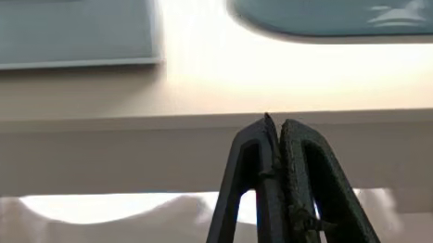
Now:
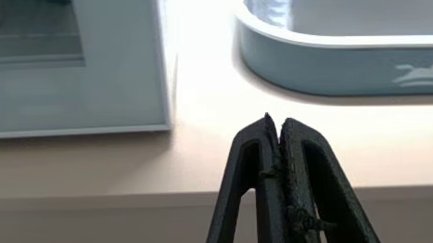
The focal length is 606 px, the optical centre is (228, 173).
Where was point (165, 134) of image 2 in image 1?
[156, 66]
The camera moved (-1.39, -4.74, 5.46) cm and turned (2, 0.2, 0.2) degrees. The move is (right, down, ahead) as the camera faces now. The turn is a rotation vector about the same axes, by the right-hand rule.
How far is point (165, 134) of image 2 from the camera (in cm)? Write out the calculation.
In image 1: (156, 66)
Lens distortion: small
Corrected for the turn = (156, 66) rotated by (-2, -0.2, -0.2) degrees = (154, 88)
Shift in y = 88 − 134 = -46 px
Pixels from centre = 88 − 173 = -85 px
Depth = (focal length × move down − pixels from centre × move ahead) ÷ shift = (606 × (-4.74) − (-85) × 5.46) ÷ (-46) = (-2872.44 − (-464.1)) ÷ (-46) = -2408.34 ÷ (-46) = 52.4 cm
